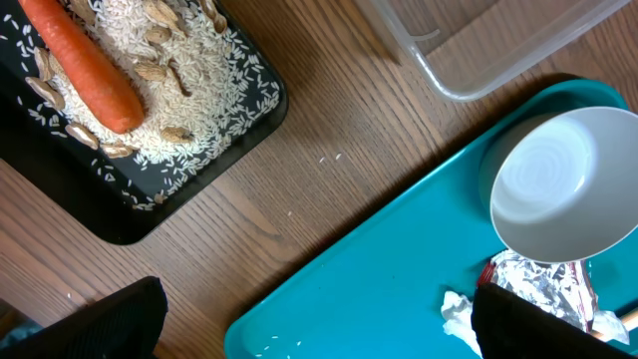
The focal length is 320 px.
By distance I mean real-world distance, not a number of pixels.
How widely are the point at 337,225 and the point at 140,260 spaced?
0.615ft

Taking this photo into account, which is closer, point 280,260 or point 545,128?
point 545,128

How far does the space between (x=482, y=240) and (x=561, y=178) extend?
8.2cm

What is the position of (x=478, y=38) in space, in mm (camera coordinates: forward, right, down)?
(235, 116, -104)

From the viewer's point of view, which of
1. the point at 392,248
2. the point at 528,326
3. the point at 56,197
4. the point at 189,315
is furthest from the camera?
the point at 189,315

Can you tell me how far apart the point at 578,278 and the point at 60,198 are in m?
0.41

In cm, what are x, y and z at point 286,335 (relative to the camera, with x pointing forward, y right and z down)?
(33.1, -3.5, 16.0)

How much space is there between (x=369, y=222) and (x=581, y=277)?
18.3 cm

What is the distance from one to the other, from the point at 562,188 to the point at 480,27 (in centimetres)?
15.3

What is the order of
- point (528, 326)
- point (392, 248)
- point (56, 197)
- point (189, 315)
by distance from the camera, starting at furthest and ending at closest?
1. point (189, 315)
2. point (392, 248)
3. point (56, 197)
4. point (528, 326)

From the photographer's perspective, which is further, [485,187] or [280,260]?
[280,260]

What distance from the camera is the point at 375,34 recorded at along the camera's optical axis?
0.767 ft

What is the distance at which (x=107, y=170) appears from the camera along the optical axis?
265mm

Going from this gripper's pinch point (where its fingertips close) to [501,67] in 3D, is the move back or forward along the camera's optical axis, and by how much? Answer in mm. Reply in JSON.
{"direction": "forward", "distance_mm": 62}

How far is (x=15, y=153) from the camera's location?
22.8 centimetres

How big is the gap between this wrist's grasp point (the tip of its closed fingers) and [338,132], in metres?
0.18

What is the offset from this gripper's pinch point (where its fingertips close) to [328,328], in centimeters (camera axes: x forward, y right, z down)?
(23.3, 0.9, 11.7)

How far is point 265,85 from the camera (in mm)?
244

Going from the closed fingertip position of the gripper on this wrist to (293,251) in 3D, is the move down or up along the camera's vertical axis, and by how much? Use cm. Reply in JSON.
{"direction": "down", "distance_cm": 3.2}

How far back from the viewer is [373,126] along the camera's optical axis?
0.26 m

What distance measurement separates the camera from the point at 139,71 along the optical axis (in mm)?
230

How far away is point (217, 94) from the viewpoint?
24.2cm

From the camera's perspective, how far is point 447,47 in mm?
237

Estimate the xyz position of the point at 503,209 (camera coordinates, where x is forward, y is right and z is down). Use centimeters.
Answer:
(27.5, 15.7, 2.6)

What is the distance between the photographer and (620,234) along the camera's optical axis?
0.776ft

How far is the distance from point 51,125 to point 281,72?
185 millimetres

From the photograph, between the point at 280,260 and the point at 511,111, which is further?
the point at 280,260
